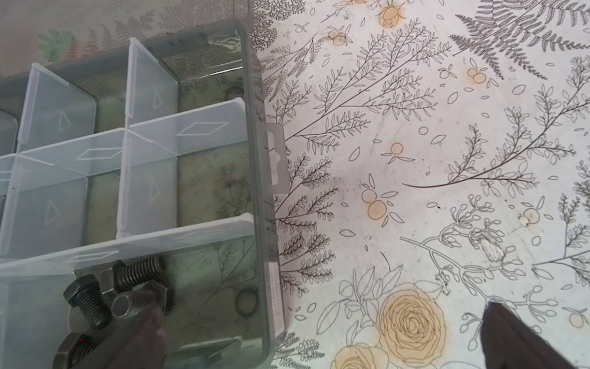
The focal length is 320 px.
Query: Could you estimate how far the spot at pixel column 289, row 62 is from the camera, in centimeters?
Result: Estimated at 25.8 centimeters.
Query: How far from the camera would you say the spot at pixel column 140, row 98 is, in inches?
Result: Close to 8.7 inches.
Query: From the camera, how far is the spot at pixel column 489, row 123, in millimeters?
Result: 210 millimeters.
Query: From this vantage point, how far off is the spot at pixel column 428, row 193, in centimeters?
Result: Depth: 21.0 centimeters.
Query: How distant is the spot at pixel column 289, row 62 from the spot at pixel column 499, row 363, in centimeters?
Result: I get 22.6 centimeters.
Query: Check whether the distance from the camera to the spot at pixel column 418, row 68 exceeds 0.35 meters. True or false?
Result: false
